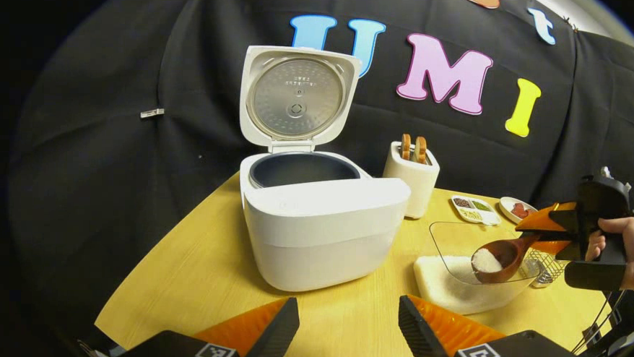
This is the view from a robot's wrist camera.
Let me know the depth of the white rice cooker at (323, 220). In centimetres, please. 25.1 centimeters
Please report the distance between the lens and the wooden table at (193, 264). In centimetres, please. 35.5 centimeters
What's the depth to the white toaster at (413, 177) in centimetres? 49.9 centimeters
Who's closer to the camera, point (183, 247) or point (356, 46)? point (183, 247)
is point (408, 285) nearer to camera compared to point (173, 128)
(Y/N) Y
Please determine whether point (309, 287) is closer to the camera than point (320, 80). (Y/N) Y
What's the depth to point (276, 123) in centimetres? 47.8 centimeters
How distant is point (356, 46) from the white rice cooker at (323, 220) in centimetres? 71.2 centimeters
